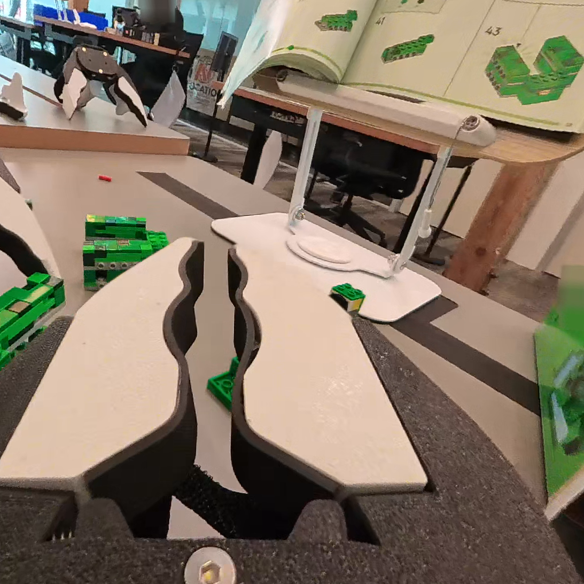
> what depth is the surface at (51, 479) at
(Unit: m) Digits only.
0.058
> Quick sanity check: the surface at (238, 497) more than 0.1 m out from the camera?
yes
> How far do you reckon the white stand @ (340, 254) is from the surface at (238, 497) in m? Digits only.
0.329
> Where along the depth axis is the white stand @ (340, 254), counting from the camera in m? Digits only.
0.481
